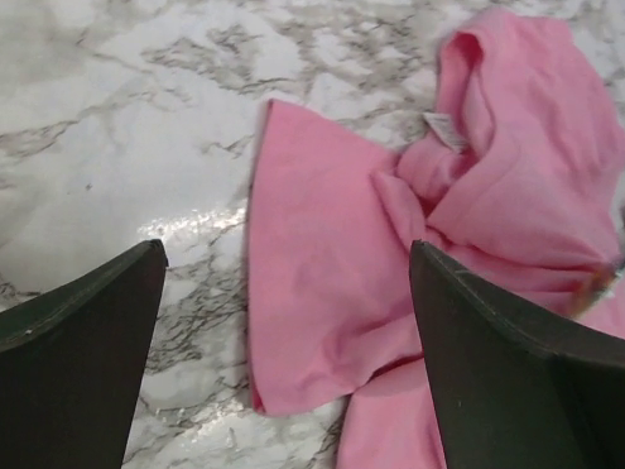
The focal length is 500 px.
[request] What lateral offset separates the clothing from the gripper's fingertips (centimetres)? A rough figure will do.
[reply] 12 centimeters to the right
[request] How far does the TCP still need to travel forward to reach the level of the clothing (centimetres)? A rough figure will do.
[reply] 9 centimeters
